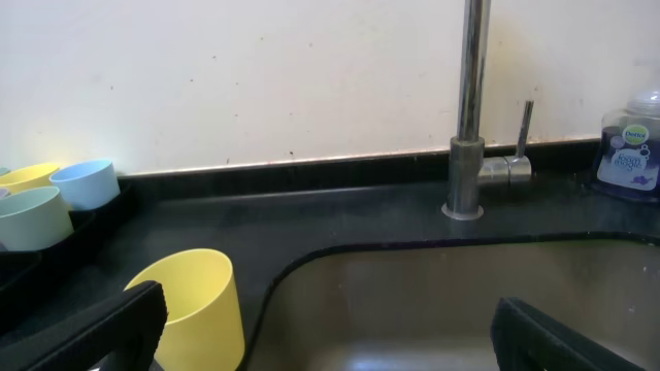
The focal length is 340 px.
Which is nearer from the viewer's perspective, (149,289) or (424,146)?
(149,289)

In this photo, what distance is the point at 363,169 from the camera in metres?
0.503

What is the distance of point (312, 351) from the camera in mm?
384

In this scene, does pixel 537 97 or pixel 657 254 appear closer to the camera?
pixel 657 254

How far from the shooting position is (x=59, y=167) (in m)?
0.524

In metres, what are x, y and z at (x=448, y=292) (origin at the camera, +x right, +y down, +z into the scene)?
(0.137, 0.119, 0.387)

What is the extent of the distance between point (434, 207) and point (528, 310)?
1.183ft

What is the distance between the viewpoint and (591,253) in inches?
14.39

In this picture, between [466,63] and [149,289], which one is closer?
[149,289]

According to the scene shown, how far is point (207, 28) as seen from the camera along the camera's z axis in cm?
44.8

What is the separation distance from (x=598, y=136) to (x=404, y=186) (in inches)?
11.78

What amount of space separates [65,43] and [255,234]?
374 mm

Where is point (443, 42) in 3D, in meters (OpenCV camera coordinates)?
(0.154, -0.195, 0.448)

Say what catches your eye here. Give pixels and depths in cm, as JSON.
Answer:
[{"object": "soap bottle", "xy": [629, 144], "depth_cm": 41.7}, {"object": "yellow cup", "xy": [191, 299], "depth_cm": 27.7}]

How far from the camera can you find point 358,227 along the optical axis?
0.412m

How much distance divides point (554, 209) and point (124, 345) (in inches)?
18.34

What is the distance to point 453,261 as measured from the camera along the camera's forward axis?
374 millimetres

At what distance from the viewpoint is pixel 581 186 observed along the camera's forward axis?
46.0cm
